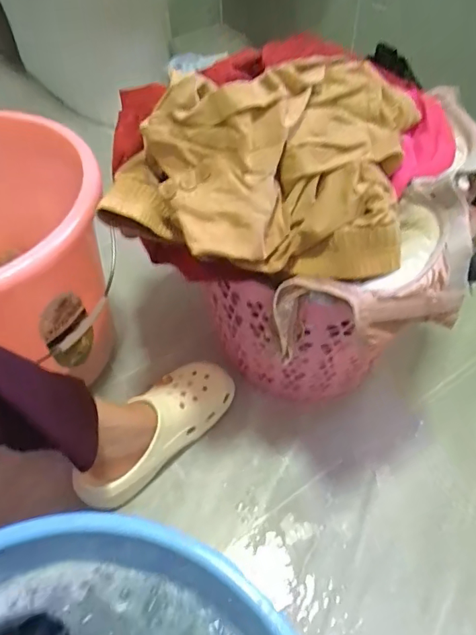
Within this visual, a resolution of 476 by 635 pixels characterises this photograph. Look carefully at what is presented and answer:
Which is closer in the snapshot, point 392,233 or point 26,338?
point 392,233

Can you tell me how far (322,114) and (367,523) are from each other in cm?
49.4

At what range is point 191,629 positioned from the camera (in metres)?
0.479

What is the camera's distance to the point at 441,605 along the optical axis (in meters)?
0.562

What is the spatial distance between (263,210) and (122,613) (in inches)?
16.82

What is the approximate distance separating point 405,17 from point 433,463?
926 millimetres

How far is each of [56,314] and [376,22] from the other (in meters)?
0.964

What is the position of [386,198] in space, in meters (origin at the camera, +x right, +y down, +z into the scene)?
(0.134, -0.107, 0.430)

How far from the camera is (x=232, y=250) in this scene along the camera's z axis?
43.1cm

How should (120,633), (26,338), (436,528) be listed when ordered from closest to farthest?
1. (120,633)
2. (26,338)
3. (436,528)

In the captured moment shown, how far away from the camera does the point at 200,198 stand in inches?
17.46

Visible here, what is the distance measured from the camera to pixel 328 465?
0.657m

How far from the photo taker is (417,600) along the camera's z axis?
22.31 inches

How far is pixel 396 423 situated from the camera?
2.225 feet

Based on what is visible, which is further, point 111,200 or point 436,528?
point 436,528

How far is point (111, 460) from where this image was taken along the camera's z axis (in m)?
0.594

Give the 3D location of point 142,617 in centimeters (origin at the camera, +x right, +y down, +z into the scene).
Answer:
(-9.7, 30.4, 48.5)

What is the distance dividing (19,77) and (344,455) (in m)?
1.300

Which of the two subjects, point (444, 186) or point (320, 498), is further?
point (320, 498)

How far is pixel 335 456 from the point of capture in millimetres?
660

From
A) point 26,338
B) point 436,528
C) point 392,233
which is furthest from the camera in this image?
point 436,528

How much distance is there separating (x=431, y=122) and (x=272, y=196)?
0.208m

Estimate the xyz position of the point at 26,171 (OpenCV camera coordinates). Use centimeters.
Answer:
(-31.4, -21.6, 70.9)
